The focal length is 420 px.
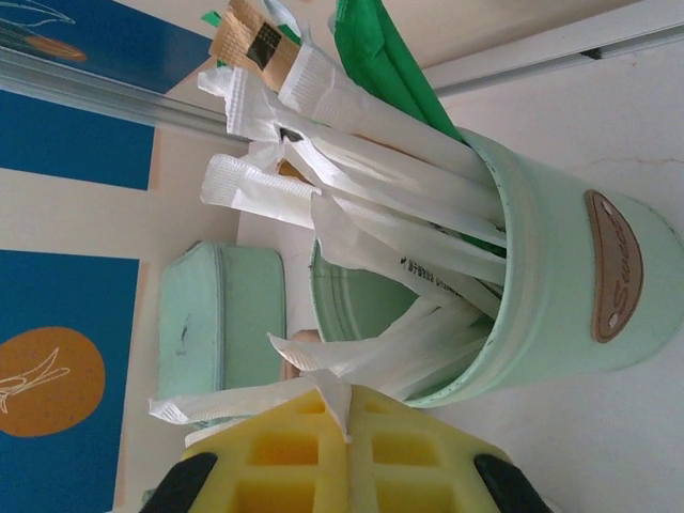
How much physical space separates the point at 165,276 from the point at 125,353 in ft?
0.45

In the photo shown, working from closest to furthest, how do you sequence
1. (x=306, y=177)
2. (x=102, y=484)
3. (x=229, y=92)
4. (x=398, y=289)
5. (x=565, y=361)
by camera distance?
(x=229, y=92), (x=306, y=177), (x=565, y=361), (x=398, y=289), (x=102, y=484)

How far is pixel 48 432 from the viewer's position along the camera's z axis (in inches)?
24.03

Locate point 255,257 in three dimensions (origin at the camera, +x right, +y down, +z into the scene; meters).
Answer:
(-0.104, 0.001, 0.521)

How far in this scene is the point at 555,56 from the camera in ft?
0.92

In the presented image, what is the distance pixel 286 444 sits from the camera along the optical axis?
7.2 cm

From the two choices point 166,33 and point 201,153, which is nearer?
point 166,33

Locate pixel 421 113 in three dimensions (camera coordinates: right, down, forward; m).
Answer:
(0.023, -0.041, 0.119)

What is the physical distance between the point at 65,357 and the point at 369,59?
683 mm

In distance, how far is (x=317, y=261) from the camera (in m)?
0.20

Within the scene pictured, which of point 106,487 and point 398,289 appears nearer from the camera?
point 398,289

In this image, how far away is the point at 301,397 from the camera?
0.08 metres

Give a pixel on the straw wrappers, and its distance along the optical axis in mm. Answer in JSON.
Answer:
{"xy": [353, 182], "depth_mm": 102}

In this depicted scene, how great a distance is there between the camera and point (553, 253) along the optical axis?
0.13 meters

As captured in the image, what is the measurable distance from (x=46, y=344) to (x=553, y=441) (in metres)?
0.65

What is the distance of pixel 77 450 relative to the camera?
63.5 cm

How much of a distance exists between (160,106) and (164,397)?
432 mm

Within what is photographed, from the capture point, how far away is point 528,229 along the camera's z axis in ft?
0.40

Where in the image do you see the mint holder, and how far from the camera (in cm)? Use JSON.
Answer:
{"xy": [556, 278], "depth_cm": 12.9}
